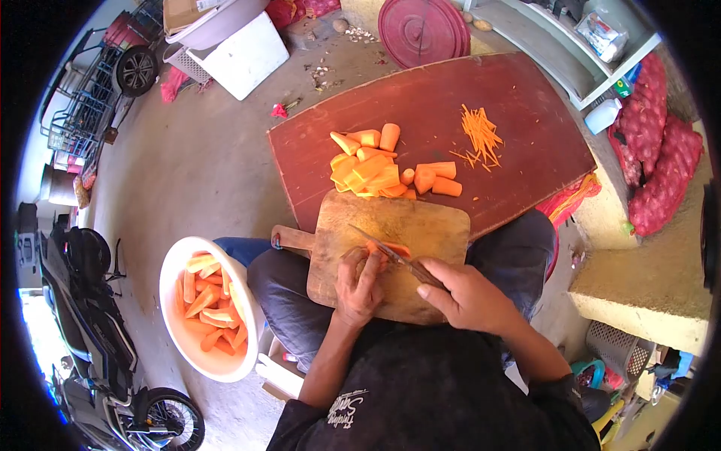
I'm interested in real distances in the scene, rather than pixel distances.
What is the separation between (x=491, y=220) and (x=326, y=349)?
420 millimetres

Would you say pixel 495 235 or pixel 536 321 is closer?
pixel 495 235

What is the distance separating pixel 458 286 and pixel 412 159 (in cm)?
30.0

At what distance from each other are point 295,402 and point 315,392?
0.182ft

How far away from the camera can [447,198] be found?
44.7cm

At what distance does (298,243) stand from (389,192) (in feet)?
0.672

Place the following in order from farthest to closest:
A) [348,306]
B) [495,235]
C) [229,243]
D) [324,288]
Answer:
1. [229,243]
2. [495,235]
3. [324,288]
4. [348,306]

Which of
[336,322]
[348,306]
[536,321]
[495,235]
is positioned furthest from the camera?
[536,321]

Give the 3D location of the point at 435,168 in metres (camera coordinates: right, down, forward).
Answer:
(0.131, -0.134, 0.430)

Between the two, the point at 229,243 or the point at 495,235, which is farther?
the point at 229,243

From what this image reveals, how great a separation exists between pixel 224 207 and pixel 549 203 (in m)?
1.308

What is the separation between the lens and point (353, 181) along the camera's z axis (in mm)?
422

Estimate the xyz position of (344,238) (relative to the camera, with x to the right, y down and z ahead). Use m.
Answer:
(-0.047, 0.004, 0.441)

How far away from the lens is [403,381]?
0.867 feet

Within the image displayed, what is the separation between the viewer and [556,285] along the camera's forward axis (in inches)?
31.50

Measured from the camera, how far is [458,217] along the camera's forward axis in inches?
16.38

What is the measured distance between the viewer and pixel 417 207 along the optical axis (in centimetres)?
42.5

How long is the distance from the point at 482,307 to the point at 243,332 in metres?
0.514

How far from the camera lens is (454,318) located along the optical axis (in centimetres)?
26.2

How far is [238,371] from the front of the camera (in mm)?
397

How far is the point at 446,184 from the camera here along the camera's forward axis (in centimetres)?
43.0

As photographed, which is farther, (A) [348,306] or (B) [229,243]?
(B) [229,243]

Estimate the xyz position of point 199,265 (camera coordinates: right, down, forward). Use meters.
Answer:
(-0.425, 0.072, 0.461)
